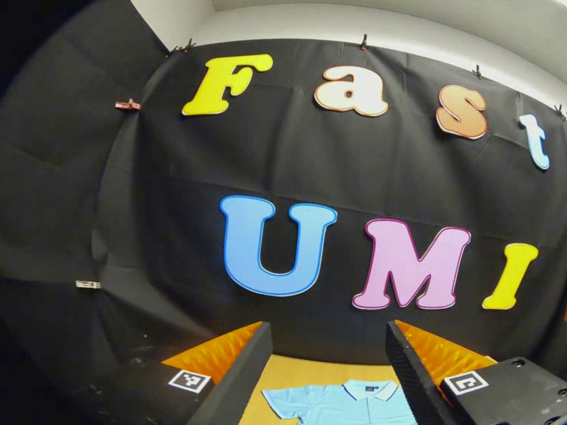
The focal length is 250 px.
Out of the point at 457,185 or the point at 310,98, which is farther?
the point at 310,98

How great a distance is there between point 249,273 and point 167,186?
40.5 cm

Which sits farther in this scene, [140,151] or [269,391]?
[140,151]

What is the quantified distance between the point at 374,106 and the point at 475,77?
1.809ft

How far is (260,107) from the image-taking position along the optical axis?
0.71 metres

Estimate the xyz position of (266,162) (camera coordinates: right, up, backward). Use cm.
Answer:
(-5.2, 16.3, -68.2)

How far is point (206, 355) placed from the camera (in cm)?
9.8

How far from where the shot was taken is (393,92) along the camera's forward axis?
2.181 ft

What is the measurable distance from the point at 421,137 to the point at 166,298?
1048 mm

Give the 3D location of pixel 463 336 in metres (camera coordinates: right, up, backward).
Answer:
(0.621, -0.522, -0.578)

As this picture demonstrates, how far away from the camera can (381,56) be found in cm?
69.2

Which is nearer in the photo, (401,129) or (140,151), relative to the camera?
(401,129)

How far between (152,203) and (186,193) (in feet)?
0.48

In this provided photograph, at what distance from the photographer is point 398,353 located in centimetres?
9.8

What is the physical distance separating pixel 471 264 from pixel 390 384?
522mm

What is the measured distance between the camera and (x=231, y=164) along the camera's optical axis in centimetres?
69.6

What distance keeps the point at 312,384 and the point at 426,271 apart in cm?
54.5

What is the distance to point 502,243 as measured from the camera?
0.54 metres

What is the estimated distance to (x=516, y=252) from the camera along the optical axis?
0.53 metres

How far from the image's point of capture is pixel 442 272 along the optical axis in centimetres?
58.4

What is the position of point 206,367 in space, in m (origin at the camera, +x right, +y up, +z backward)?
(-0.040, -0.079, -0.086)
